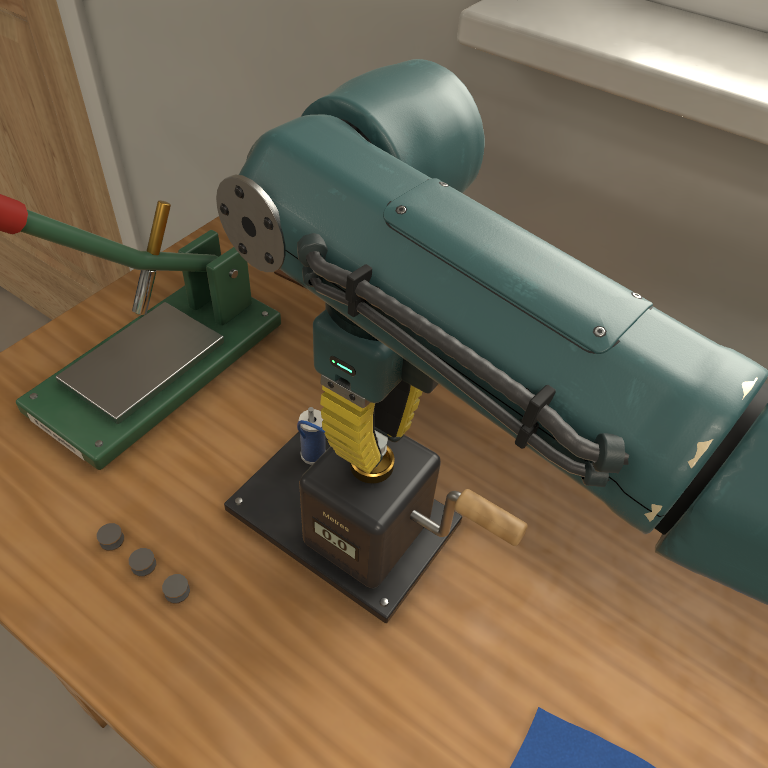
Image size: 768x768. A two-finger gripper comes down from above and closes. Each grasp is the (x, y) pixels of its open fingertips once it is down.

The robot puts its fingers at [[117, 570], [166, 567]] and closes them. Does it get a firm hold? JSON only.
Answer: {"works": true}

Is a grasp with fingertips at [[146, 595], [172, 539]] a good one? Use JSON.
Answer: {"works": false, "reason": "slips"}

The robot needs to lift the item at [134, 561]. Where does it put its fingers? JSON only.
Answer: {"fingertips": [[118, 575], [167, 552]]}

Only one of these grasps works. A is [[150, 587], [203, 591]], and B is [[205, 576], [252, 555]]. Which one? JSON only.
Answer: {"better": "A", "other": "misses"}

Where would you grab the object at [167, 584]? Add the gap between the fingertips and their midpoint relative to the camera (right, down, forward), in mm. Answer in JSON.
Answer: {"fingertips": [[151, 601], [201, 580]], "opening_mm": 42, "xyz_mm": [-171, 171, 574]}

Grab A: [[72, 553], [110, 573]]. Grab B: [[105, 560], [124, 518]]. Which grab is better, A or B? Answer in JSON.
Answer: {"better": "B", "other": "misses"}

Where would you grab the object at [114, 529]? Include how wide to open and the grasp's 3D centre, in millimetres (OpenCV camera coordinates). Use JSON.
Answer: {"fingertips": [[87, 550], [134, 527]], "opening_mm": 42, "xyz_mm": [-237, 134, 602]}

